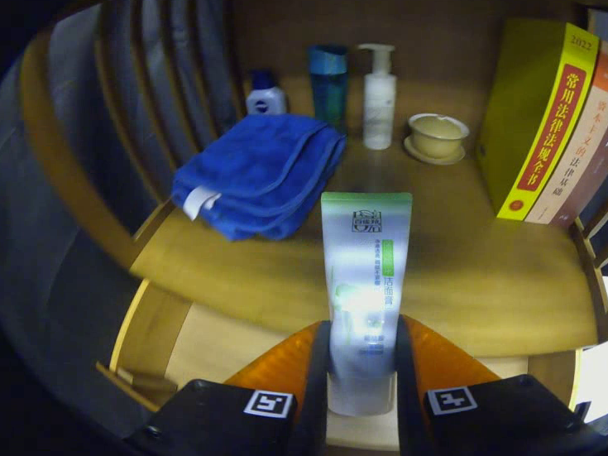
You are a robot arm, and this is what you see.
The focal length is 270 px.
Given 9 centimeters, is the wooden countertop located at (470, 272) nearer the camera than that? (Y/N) N.
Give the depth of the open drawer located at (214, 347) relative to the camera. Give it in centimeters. 32.6 centimeters.
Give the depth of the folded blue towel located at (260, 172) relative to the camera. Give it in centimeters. 27.5 centimeters.
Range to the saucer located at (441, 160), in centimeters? 33.5 centimeters.
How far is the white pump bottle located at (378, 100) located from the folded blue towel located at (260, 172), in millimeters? 201 millimeters.
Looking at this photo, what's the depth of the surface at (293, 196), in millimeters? 272 millimeters.
